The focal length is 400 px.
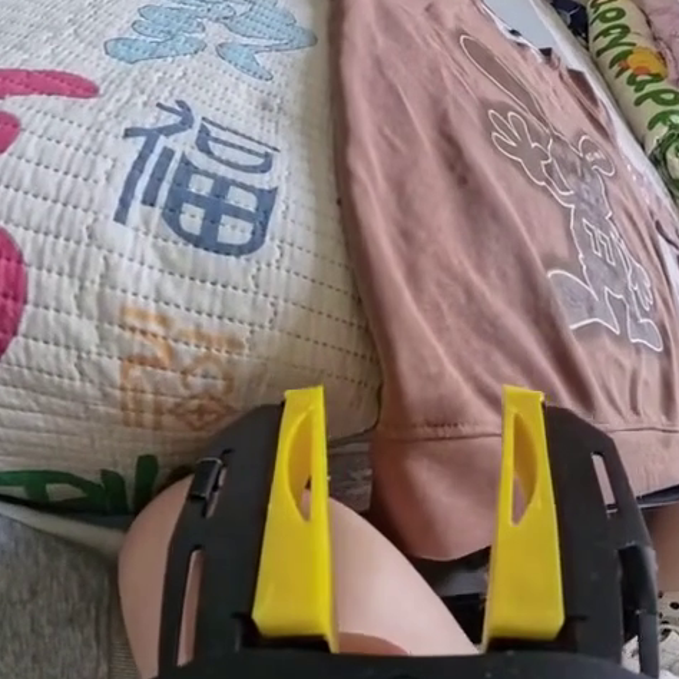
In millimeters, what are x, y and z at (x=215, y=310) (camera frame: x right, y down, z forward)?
(-66, -16, 211)

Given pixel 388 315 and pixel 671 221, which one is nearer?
pixel 388 315

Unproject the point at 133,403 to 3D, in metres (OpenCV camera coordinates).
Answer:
(-0.115, 0.032, 0.209)

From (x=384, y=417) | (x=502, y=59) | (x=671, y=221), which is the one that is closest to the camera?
(x=384, y=417)

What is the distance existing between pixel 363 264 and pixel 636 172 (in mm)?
1207

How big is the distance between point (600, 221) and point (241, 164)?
0.522 metres

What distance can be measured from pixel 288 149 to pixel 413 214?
10.3cm

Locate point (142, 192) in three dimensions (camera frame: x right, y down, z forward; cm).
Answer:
(-10.9, -8.0, 20.2)

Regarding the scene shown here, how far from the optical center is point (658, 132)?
125.4 centimetres

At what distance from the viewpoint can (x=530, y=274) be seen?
0.340 m

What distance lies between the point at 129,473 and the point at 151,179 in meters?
0.189

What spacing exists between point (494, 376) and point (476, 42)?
22.40 inches

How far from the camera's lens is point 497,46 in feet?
1.869

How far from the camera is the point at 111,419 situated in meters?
0.212

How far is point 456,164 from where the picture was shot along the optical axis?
13.74 inches

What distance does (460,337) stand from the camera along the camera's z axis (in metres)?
0.268

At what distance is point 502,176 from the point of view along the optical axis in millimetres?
383

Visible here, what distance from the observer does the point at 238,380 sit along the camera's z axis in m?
0.224

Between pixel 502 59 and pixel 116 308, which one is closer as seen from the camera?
pixel 116 308

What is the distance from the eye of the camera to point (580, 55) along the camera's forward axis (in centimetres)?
139.2

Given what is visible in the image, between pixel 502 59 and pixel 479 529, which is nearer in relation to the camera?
pixel 479 529

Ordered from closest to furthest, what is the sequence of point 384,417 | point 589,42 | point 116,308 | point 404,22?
point 116,308
point 384,417
point 404,22
point 589,42

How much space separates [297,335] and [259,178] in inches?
4.11
